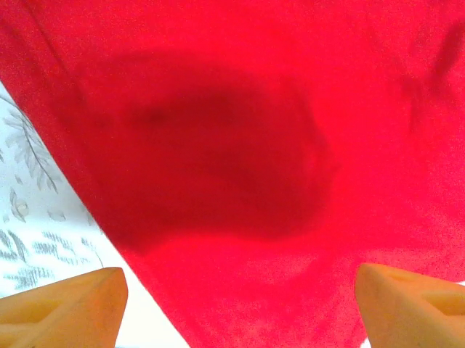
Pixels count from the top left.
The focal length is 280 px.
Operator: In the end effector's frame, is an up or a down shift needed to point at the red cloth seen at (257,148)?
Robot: Up
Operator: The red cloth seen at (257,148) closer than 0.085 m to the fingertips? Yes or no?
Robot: Yes
